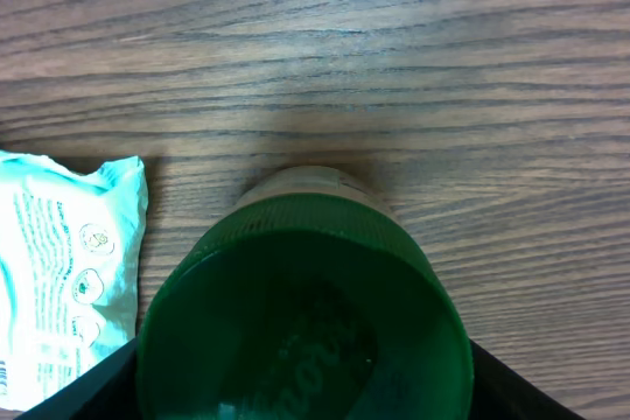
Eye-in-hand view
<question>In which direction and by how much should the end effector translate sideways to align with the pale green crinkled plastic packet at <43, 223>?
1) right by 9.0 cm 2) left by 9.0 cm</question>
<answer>2</answer>
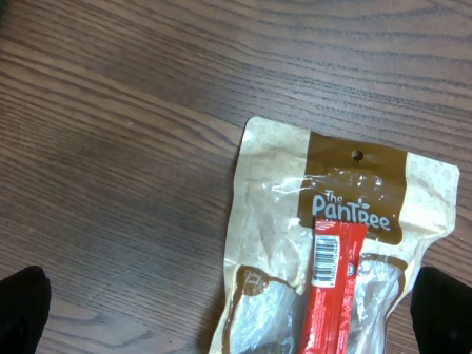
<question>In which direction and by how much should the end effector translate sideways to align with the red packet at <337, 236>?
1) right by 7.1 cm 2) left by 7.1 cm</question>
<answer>1</answer>
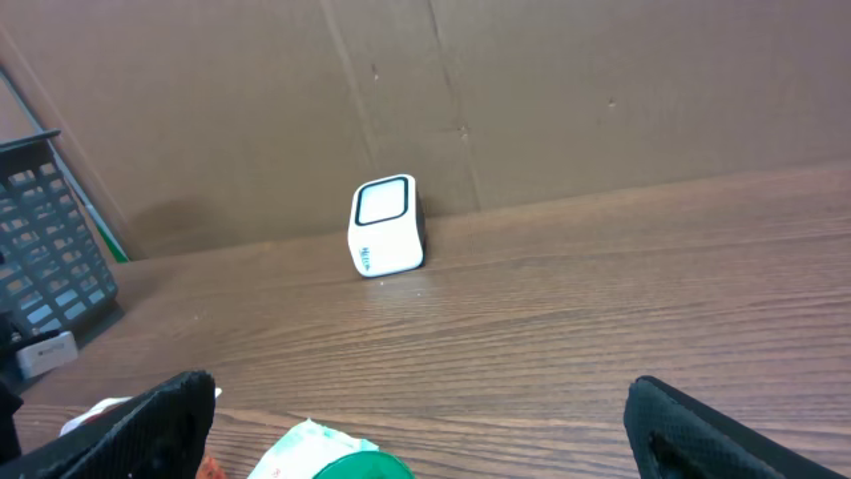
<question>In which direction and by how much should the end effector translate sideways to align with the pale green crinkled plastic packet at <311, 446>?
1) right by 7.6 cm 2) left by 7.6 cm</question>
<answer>2</answer>
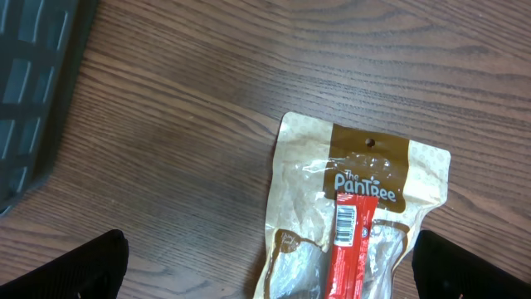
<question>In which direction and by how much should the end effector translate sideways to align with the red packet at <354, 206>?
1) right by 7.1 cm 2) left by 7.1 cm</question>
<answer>1</answer>
